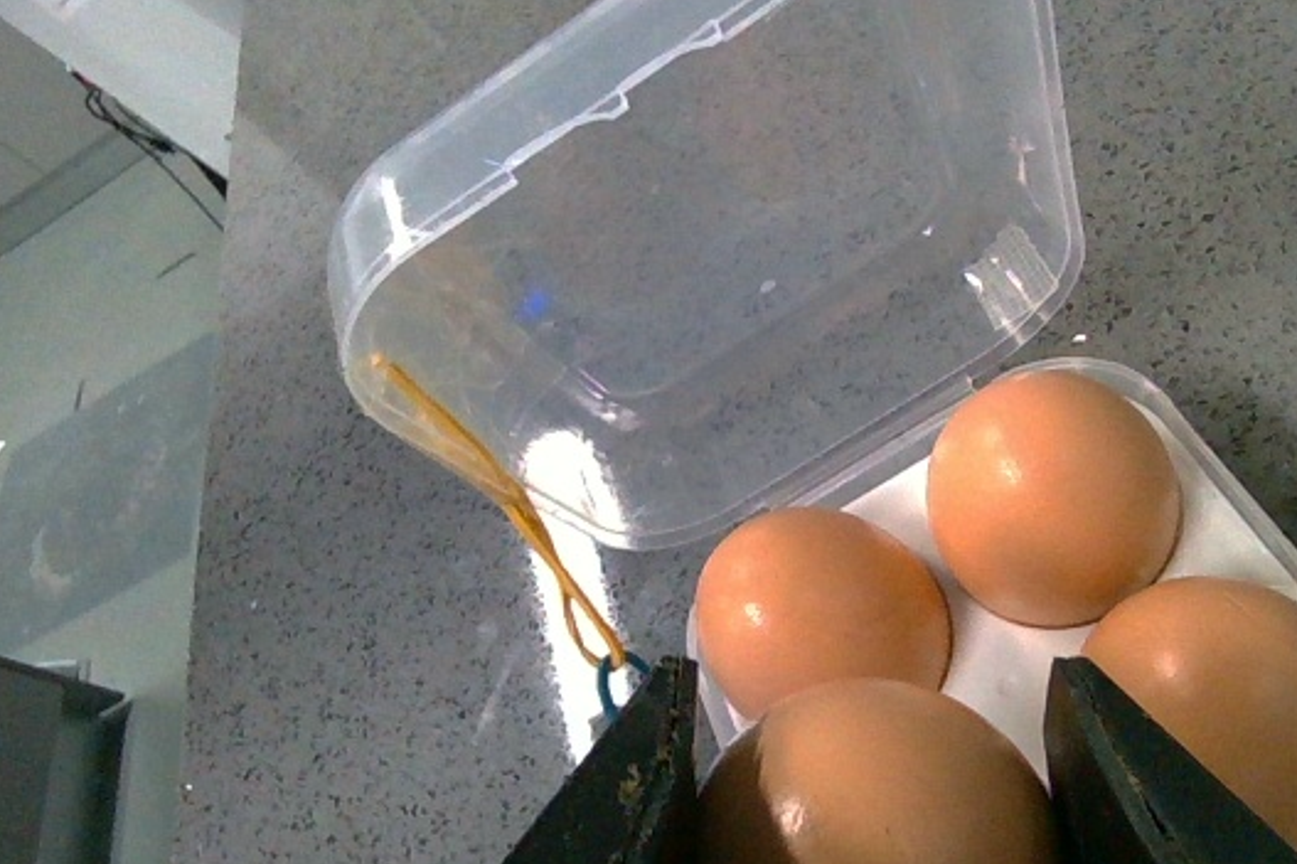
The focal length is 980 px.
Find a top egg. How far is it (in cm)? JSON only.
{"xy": [1052, 478], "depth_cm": 14.8}
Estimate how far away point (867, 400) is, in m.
0.24
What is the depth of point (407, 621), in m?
0.27
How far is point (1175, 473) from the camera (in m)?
0.16
